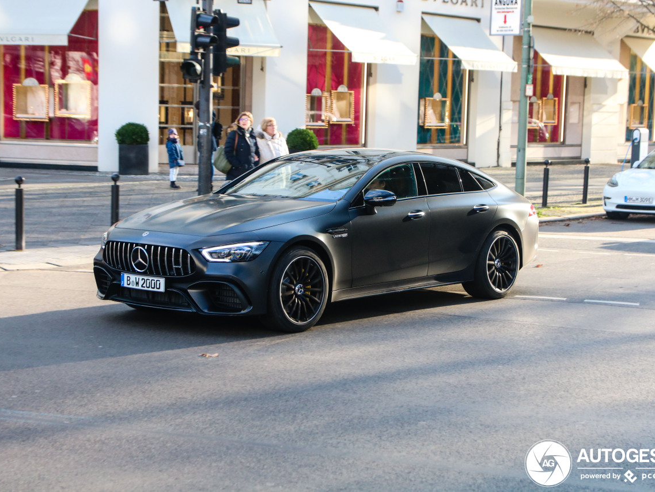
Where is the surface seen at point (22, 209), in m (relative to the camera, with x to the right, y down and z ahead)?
(-3.93, -0.47, 11.43)

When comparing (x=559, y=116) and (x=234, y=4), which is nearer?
(x=234, y=4)

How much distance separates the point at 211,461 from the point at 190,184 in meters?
15.8

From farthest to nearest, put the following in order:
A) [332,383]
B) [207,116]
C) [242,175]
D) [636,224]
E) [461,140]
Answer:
[461,140]
[636,224]
[207,116]
[242,175]
[332,383]

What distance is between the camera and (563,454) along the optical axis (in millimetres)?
4485

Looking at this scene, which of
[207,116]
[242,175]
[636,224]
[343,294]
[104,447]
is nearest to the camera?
[104,447]

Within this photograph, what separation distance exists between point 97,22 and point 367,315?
50.9 feet

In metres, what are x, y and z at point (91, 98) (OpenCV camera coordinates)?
(-5.77, -3.61, 21.73)

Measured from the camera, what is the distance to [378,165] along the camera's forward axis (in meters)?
8.00

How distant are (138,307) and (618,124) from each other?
2821cm

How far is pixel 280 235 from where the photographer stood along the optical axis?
6949 mm

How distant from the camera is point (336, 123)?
80.2ft

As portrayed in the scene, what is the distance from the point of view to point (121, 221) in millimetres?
7576

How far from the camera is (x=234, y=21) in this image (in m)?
12.7

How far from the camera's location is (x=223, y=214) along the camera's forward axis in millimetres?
7231

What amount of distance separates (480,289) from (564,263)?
122 inches

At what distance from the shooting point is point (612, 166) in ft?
99.4

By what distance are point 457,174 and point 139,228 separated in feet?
10.7

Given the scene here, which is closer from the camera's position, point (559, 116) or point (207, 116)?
point (207, 116)

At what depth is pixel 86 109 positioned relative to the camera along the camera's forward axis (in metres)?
21.8

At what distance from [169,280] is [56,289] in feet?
8.80

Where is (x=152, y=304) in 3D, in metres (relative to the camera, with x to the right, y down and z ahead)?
(-1.38, 0.47, 7.03)

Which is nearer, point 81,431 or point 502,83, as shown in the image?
point 81,431
